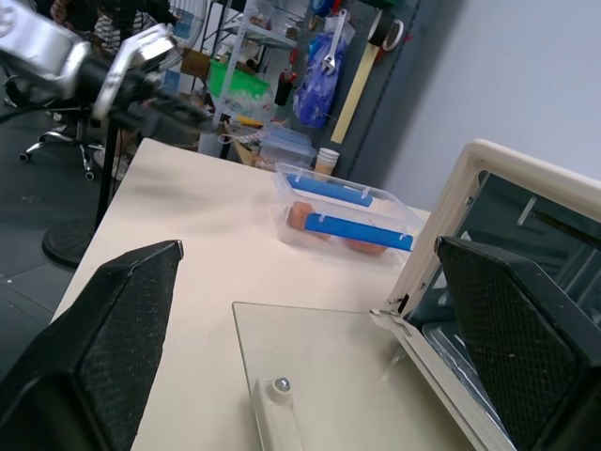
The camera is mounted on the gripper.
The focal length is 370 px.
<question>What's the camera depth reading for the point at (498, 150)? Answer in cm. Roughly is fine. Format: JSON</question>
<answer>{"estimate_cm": 25}</answer>
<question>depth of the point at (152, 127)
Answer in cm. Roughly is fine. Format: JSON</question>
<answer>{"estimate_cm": 38}</answer>
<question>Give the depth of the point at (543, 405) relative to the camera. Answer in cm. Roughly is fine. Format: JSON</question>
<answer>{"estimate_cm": 6}</answer>
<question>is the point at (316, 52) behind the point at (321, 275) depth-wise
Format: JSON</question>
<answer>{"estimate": true}</answer>
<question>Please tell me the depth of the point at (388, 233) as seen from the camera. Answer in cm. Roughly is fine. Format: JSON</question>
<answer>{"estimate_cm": 46}</answer>
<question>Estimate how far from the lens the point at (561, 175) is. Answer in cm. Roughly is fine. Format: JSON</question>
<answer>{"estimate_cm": 21}</answer>
